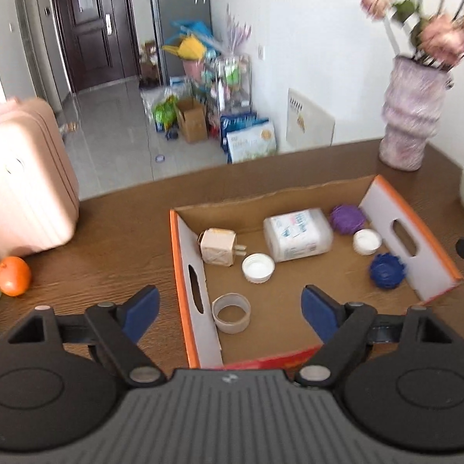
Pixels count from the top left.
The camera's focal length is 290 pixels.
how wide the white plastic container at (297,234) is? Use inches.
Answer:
about 3.6 inches
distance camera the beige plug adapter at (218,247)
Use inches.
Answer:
about 14.6 inches
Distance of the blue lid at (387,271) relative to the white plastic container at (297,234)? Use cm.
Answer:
about 13.6 centimetres
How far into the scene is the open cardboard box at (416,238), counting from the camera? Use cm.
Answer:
about 34.3 centimetres
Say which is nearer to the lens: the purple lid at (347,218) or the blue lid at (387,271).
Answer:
the blue lid
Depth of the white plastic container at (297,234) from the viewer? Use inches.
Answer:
about 14.7 inches
